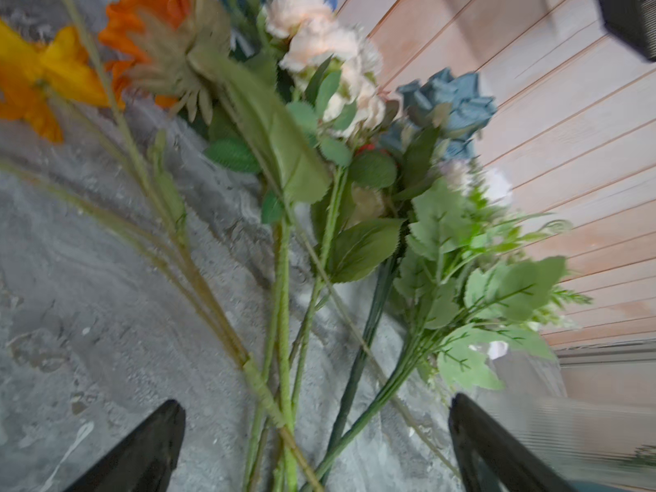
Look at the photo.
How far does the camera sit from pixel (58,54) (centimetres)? Somewhere near 14.8 centimeters.
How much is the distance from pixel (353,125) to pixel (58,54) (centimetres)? approx 22.9 centimeters
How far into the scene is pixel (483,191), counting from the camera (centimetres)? 20.6 centimeters, roughly.
